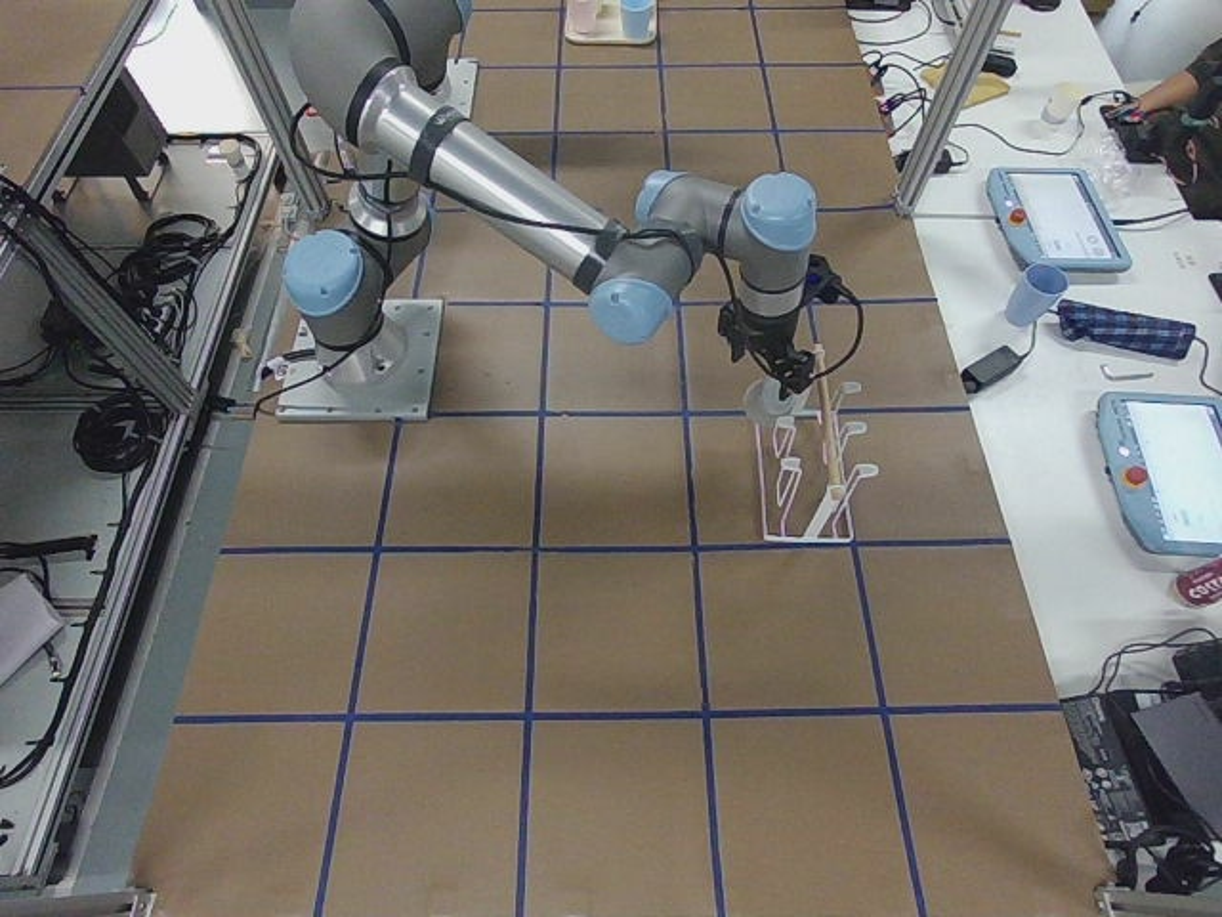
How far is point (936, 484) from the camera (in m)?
1.107
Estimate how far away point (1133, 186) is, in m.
1.537
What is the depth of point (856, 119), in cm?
155.4
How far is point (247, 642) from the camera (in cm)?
99.5
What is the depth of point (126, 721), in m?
1.701
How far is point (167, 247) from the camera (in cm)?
223.7
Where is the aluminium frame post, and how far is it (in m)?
(974, 44), 1.112 m
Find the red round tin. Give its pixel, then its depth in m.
(1198, 587), 1.049 m
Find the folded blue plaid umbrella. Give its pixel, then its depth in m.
(1108, 325), 1.309 m
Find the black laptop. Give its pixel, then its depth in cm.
(1175, 736), 88.1 cm
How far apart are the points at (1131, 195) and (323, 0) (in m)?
1.649
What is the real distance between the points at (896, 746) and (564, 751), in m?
0.434
